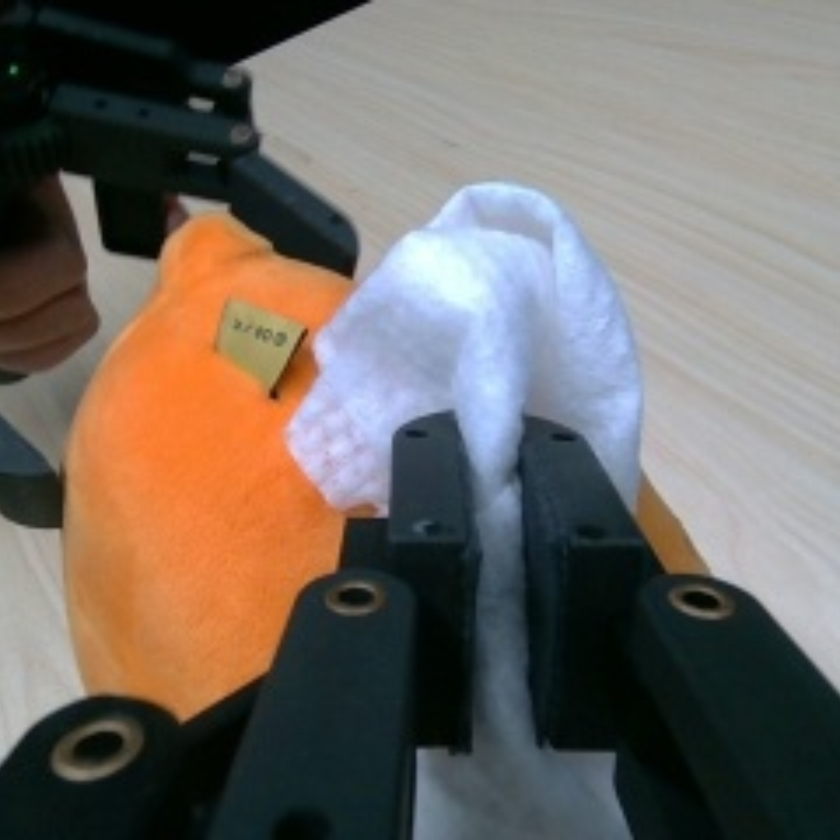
Can you tell how far the small yellow tag is from the camera? A rough figure will do. -> The depth is 12cm.
How far into the scene is the white wet wipe, counting from the camera? A rough figure will do. -> The depth is 10cm.
In the real world, how wide is the small yellow tag? A rough figure will do. -> That'd be about 1cm.
